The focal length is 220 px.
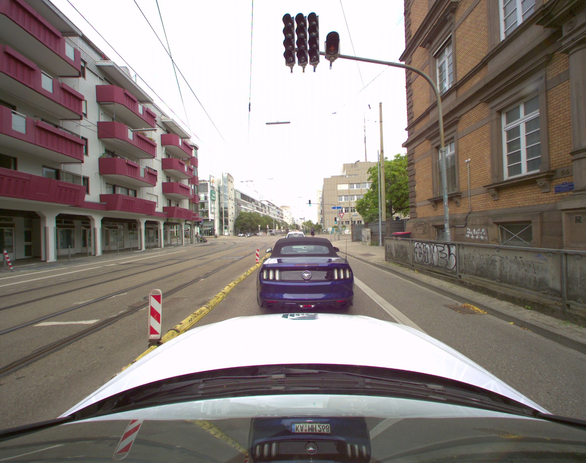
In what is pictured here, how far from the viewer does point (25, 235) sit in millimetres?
15353

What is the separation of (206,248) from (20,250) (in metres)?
12.4

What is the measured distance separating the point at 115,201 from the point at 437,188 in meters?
21.5

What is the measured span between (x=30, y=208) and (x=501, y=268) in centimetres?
2074

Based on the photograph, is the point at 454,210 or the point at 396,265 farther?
the point at 454,210

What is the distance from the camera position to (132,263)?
12.6 meters

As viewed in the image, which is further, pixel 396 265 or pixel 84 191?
pixel 84 191

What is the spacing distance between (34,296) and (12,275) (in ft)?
23.1

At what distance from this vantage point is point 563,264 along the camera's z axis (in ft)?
10.9

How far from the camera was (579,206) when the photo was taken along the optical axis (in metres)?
4.82

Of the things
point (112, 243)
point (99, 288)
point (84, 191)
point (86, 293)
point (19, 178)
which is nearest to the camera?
point (86, 293)

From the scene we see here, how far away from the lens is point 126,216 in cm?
1956

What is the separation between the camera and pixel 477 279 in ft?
16.0

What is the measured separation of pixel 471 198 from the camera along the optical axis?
8308 millimetres

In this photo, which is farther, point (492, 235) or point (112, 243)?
point (112, 243)

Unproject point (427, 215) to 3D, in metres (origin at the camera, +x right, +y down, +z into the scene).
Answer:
(6.54, -0.72, 10.98)

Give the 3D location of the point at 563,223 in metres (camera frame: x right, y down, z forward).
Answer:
(6.25, -0.14, 5.14)

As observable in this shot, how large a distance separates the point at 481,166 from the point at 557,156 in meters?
2.29

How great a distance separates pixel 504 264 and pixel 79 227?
27630 millimetres

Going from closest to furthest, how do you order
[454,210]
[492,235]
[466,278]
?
[466,278], [492,235], [454,210]

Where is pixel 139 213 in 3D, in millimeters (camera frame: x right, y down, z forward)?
(-14429, -1469, 20068)

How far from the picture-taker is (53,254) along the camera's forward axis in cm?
1343

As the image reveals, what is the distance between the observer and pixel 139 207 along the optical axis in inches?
762
